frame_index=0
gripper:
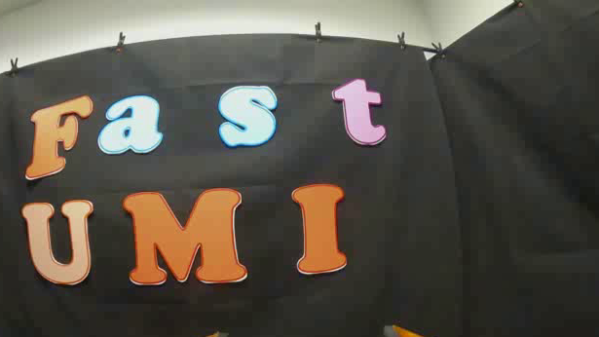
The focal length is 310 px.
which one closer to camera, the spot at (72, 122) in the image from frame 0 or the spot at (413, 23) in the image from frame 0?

The spot at (72, 122) in the image from frame 0.

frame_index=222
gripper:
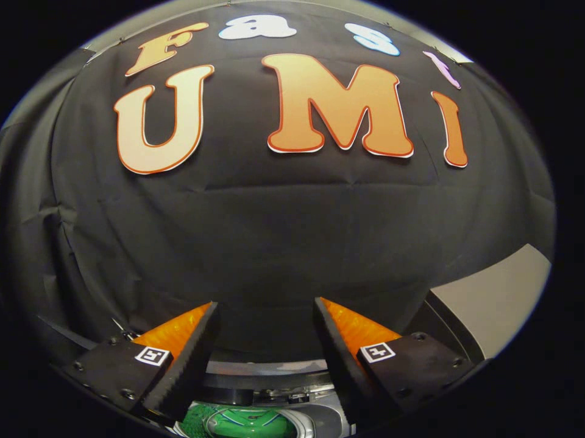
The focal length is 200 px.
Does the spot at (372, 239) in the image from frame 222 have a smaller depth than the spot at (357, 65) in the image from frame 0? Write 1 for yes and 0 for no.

1

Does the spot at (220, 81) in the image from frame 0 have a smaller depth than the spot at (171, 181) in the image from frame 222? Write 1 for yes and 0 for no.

0

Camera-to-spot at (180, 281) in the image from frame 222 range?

Around 454 millimetres.

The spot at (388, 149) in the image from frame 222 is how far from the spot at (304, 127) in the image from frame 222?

Around 203 millimetres.

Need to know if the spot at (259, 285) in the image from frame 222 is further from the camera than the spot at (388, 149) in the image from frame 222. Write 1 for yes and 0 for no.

1

